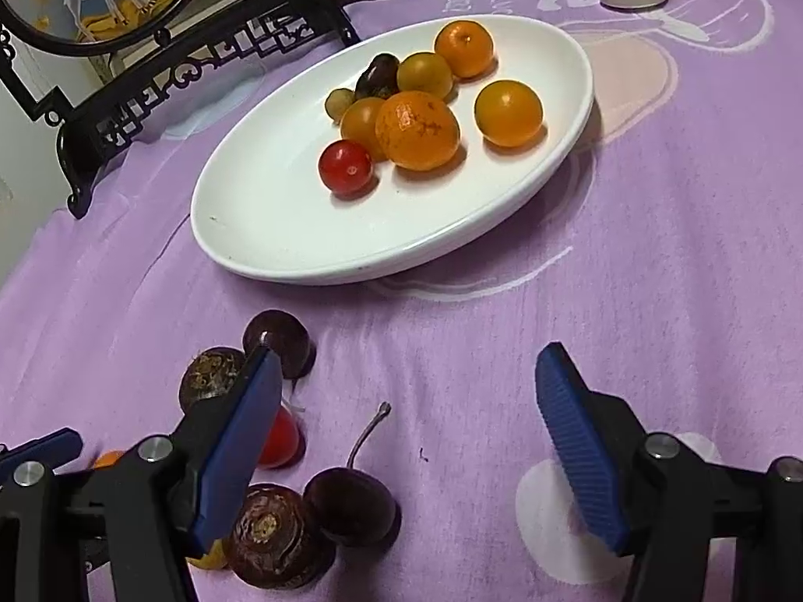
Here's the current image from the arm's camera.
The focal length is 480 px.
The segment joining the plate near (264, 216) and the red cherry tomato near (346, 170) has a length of 7.1 cm.
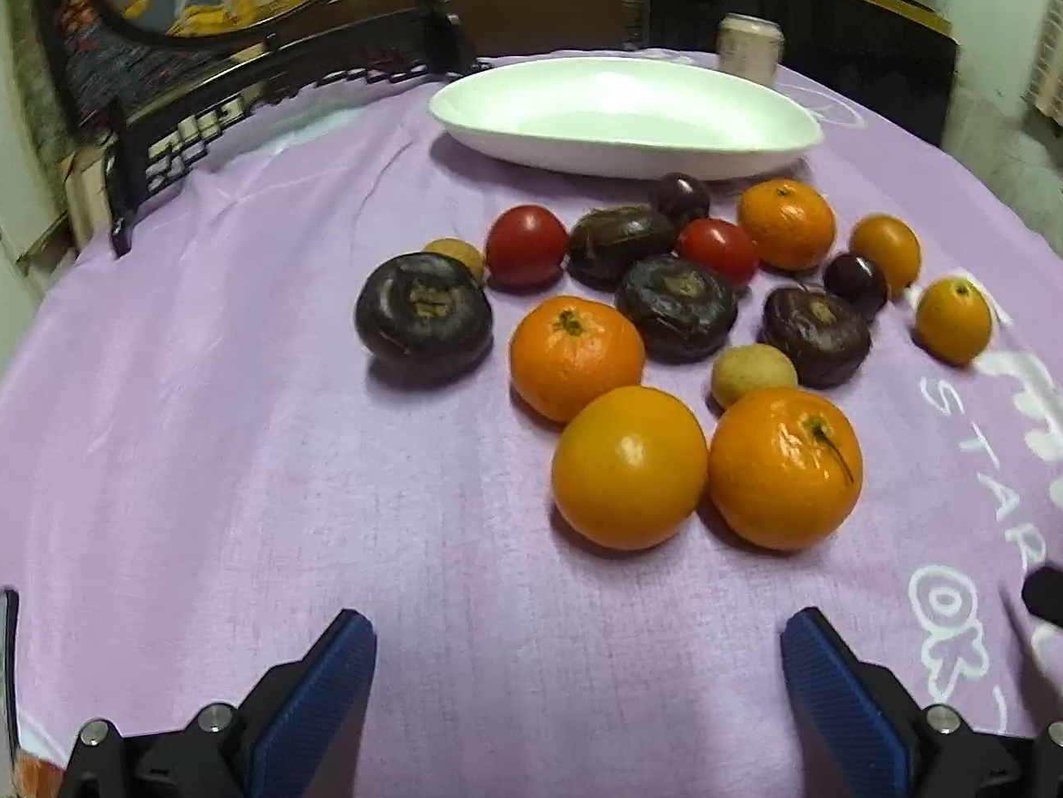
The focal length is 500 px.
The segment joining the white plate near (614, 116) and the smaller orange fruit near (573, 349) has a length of 27.9 cm.
